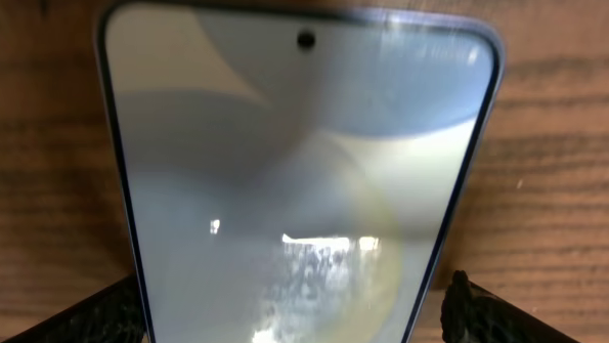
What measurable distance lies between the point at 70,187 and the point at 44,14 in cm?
3.9

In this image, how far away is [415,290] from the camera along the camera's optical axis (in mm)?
94

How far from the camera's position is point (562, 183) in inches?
3.38

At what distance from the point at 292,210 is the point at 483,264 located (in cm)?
6.1

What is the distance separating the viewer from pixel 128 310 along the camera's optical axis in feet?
0.278

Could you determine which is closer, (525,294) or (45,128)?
(45,128)

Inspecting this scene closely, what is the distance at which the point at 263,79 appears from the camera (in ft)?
0.215

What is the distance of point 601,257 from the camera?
0.321ft

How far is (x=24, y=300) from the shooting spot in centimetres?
9.6

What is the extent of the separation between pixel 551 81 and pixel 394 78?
0.037 metres

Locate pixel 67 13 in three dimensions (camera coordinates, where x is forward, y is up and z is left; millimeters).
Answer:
(63, 30, 46)

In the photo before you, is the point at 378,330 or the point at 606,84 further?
the point at 378,330

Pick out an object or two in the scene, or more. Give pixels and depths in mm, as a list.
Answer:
- phone [291,145]: 71 mm

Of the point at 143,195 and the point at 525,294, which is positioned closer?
the point at 143,195

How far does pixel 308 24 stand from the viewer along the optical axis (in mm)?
63

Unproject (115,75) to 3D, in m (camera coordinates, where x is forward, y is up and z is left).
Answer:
(0.064, 0.019, 0.037)

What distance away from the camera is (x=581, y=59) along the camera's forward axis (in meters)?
0.072

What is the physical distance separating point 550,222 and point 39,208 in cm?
13.5
